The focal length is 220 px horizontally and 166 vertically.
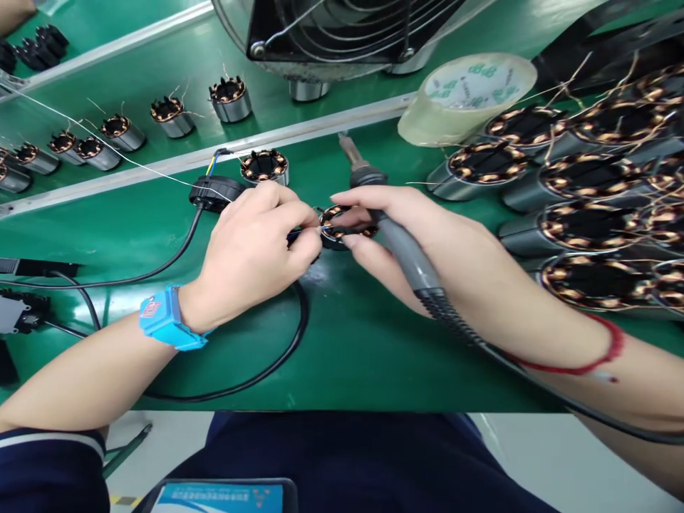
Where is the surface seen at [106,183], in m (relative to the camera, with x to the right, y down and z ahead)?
(-0.355, -0.161, 0.236)

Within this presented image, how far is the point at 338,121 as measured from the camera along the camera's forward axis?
308 millimetres

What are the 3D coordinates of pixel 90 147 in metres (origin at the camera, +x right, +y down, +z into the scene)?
(-0.363, -0.230, 0.212)

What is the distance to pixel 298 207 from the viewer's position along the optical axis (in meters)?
0.152

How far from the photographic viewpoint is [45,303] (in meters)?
0.169

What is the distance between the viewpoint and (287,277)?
14.9cm

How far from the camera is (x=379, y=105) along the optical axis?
32.8 cm

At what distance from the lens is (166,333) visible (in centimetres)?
11.3

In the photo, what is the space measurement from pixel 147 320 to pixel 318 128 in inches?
13.65

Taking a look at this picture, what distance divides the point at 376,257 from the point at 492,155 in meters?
0.185

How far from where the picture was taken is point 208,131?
0.961 feet

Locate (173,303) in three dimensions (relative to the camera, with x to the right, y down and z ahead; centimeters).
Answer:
(-10.7, 4.5, 12.2)

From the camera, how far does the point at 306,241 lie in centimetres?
16.7

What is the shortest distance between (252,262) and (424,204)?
0.101 metres

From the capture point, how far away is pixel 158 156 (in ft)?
0.923
